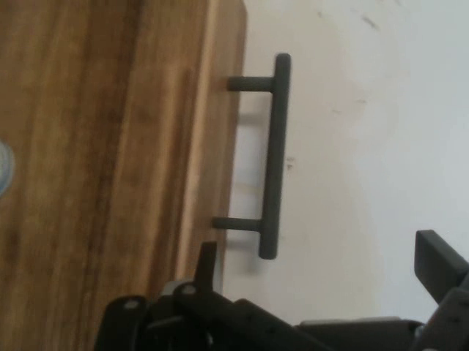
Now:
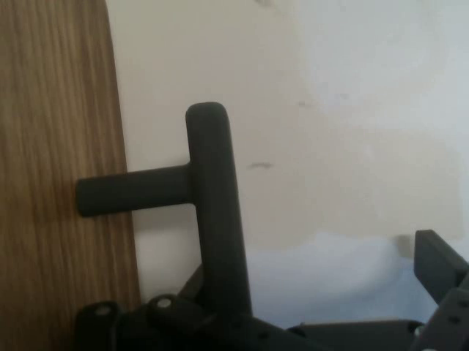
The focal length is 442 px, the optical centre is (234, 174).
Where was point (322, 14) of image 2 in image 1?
[408, 29]
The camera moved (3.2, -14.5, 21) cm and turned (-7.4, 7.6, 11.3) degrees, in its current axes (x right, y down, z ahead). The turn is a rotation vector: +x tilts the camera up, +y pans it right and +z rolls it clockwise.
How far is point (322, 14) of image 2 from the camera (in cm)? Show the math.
Match in image 1: (408, 29)
Lens distortion: small
With the camera's turn undone = (408, 29) rotated by (7.4, -7.6, -11.3) degrees = (314, -57)
Parallax in y = -57 - 14 = -71 px
Pixels from centre = -57 - 174 = -231 px
Depth = (focal length * move down - pixels from centre * move ahead) / parallax = (442 * (-14.5) - (-231) * 21) / (-71) = (-6409 - (-4851)) / (-71) = -1558 / (-71) = 21.9 cm
